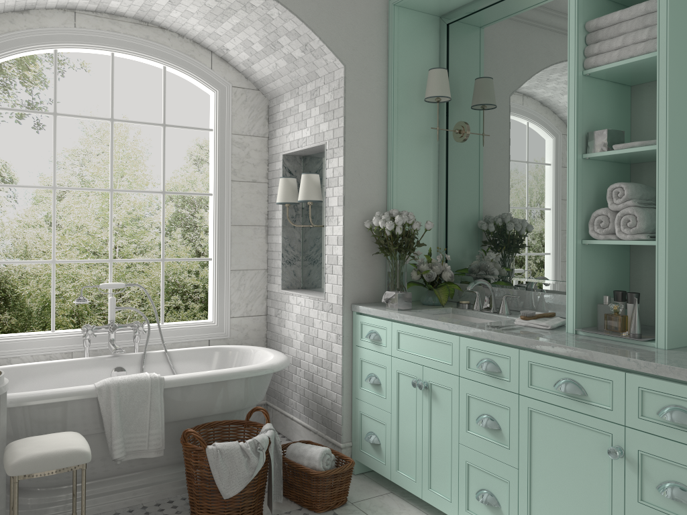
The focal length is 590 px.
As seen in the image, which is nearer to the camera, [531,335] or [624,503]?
[624,503]

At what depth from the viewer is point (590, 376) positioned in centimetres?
246

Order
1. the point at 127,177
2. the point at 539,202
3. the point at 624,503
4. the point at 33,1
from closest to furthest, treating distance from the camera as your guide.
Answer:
the point at 624,503, the point at 539,202, the point at 33,1, the point at 127,177

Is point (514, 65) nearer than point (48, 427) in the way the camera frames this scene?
No

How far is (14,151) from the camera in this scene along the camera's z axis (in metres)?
8.50

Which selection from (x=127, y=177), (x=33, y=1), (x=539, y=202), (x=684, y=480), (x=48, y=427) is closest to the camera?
(x=684, y=480)

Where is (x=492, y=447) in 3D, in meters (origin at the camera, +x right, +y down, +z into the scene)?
(0.73, 1.06, 2.92)

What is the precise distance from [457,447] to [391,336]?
772mm

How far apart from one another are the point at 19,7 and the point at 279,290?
271cm

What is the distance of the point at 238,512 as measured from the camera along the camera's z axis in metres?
3.18

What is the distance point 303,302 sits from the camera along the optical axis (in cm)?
445

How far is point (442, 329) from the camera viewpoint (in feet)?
10.6

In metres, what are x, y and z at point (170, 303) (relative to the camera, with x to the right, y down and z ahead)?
(-2.82, 1.15, 9.66)

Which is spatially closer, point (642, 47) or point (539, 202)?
point (642, 47)

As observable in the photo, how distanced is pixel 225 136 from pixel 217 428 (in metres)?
2.32

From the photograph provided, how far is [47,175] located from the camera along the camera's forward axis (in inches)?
343

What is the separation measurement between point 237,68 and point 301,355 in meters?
2.36

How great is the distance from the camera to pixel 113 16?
4.36m

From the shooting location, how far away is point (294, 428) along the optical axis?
4574 mm

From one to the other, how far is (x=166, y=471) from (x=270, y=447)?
877 millimetres

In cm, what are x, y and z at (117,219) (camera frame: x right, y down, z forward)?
(-351, -20, 924)

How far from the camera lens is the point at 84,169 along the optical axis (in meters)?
8.98

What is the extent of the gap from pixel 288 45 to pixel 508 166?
5.67 feet
